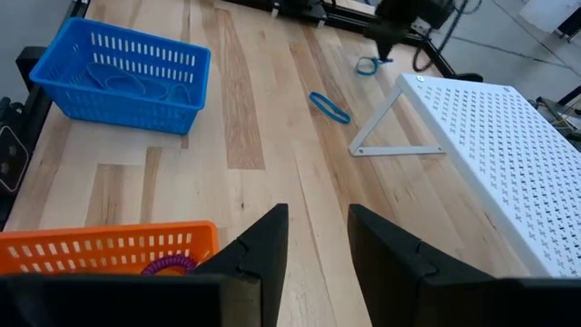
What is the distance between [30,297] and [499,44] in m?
4.833

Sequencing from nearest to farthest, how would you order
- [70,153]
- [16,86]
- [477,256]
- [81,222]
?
1. [81,222]
2. [70,153]
3. [16,86]
4. [477,256]

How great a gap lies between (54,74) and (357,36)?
1.925 ft

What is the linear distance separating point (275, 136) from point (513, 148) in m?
0.274

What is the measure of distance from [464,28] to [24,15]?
4.363m

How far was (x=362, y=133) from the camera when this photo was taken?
41.7 cm

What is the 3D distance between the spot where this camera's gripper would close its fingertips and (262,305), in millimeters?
51

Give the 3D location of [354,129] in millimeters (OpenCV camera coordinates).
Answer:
(101, -57, 471)

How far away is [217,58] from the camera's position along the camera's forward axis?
1.524ft

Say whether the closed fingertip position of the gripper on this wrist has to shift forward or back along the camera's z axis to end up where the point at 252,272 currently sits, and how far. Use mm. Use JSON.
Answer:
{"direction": "back", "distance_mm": 49}

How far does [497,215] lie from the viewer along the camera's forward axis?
24.8 cm

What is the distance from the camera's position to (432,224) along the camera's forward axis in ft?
1.318

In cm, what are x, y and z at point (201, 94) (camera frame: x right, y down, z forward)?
(-9.9, -7.8, 32.5)

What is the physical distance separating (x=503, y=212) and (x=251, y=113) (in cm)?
30.9

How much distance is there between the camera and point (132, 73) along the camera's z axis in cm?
37.7

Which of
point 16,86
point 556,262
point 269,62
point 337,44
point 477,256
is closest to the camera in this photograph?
point 556,262

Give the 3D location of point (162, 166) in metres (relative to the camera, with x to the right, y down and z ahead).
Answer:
(-0.139, 0.002, 0.320)

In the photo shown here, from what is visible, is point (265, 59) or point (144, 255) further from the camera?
point (265, 59)

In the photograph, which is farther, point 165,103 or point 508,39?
point 508,39

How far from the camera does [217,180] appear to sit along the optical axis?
332 mm

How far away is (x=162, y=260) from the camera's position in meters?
0.242

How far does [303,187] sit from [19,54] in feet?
1.203

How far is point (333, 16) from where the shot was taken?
66.0 centimetres

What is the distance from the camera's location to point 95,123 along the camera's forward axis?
0.324 meters

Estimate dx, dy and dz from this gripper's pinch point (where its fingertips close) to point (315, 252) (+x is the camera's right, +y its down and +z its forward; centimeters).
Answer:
(1.5, 7.6, 21.0)

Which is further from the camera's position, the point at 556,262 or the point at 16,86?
the point at 16,86

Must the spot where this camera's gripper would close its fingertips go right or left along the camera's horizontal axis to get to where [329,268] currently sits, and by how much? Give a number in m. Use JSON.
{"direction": "right", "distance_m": 0.031}
